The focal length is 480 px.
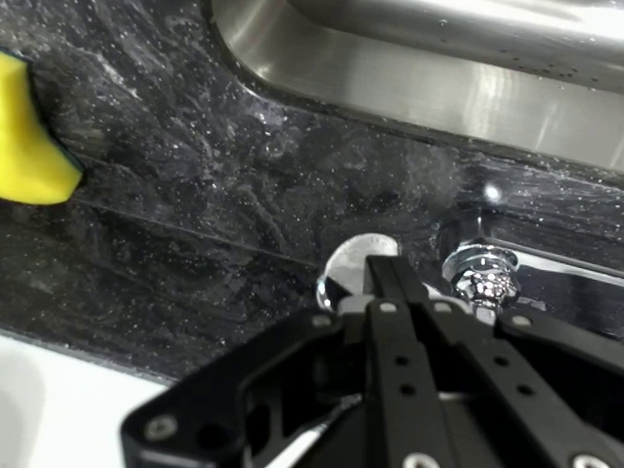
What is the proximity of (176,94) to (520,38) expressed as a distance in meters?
0.21

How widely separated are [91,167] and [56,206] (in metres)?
0.05

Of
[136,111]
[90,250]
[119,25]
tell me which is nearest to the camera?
[119,25]

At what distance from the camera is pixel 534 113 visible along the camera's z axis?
0.898ft

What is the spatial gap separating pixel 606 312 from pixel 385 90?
0.19 meters

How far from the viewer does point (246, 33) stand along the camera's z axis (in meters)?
0.23

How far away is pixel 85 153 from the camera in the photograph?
0.29 m

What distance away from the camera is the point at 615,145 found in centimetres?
26.0

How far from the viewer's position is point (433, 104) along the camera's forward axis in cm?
27.8

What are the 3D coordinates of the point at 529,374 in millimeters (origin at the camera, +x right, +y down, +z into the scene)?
(42, 27, 94)

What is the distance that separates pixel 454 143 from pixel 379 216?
62mm

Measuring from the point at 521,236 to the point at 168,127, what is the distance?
19.9 centimetres

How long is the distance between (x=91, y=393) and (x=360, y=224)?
0.18 m

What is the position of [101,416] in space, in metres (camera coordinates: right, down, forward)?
(-0.114, 0.099, 0.255)

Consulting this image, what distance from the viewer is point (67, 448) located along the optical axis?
0.24 meters

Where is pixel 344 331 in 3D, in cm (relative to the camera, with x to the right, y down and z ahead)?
(0.8, 2.5, 12.3)

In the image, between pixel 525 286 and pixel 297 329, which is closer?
pixel 297 329

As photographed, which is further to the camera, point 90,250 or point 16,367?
point 90,250

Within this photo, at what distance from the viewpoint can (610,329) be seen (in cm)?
30.8

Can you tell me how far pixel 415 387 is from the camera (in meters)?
0.09

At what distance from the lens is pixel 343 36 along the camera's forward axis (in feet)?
1.00

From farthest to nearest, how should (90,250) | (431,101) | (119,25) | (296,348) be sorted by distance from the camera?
(90,250)
(431,101)
(119,25)
(296,348)

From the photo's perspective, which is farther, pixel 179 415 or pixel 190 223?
pixel 190 223
